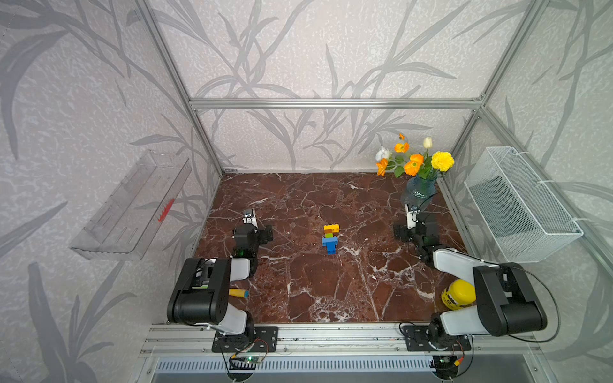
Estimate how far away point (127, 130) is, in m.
0.688
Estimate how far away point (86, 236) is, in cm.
56.3
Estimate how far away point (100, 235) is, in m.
0.605
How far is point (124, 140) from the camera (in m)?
0.681
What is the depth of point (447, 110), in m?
1.014
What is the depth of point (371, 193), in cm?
114.6
